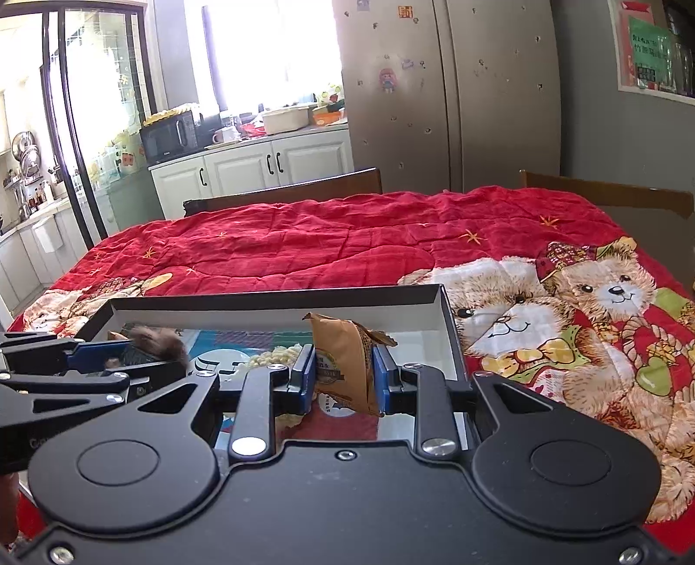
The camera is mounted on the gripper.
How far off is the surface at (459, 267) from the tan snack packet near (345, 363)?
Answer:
20.4 centimeters
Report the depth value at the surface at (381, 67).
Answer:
104.8 centimeters
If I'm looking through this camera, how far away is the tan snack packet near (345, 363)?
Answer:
13.2 centimeters
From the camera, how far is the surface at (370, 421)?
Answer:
17.0 centimeters
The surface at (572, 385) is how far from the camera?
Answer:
15.9 centimeters
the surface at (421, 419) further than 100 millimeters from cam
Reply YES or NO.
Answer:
NO
